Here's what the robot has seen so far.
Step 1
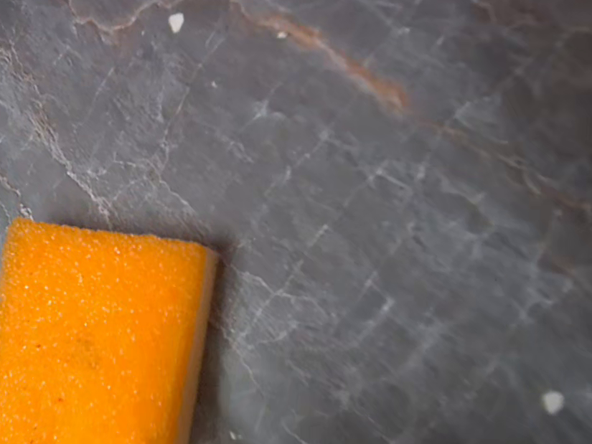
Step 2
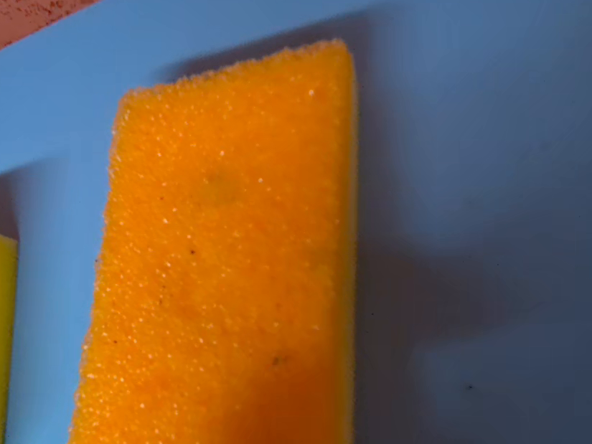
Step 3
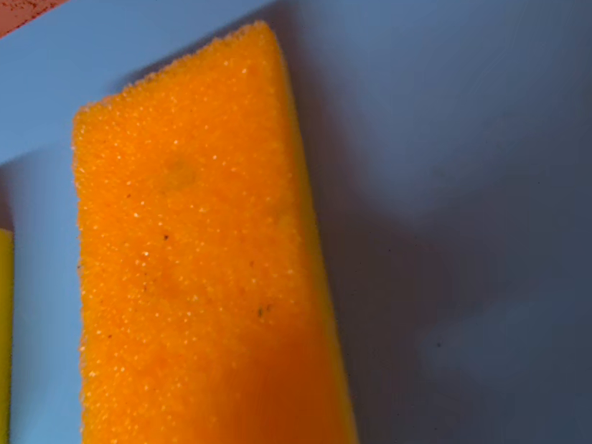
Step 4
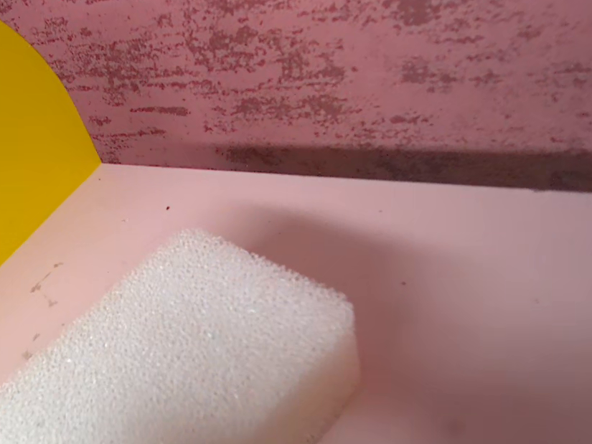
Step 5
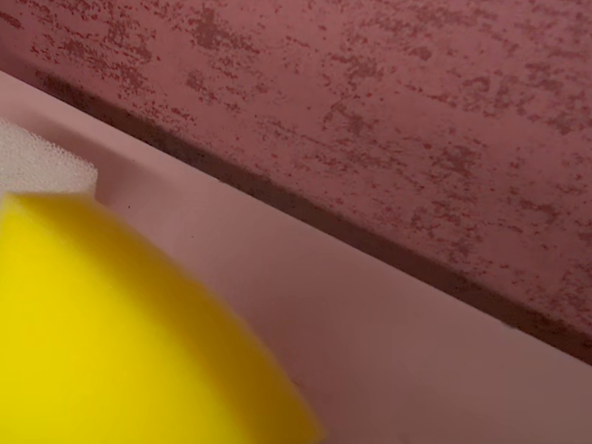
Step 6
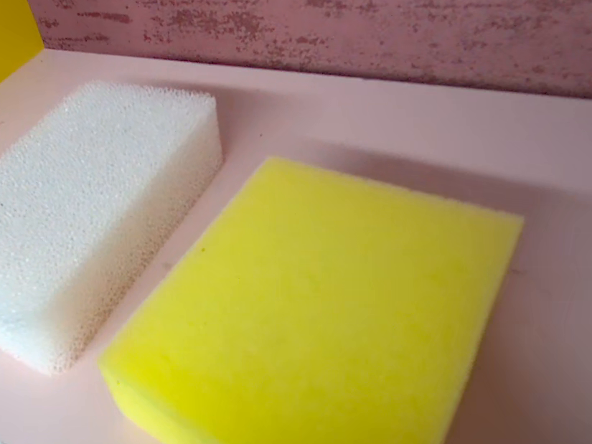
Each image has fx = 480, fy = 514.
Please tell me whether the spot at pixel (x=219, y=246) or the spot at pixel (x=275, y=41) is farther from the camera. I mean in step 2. The farther one is the spot at pixel (x=275, y=41).
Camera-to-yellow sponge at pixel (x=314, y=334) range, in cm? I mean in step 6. Approximately 12 centimetres.
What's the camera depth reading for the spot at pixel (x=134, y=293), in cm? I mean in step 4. Approximately 15 centimetres.
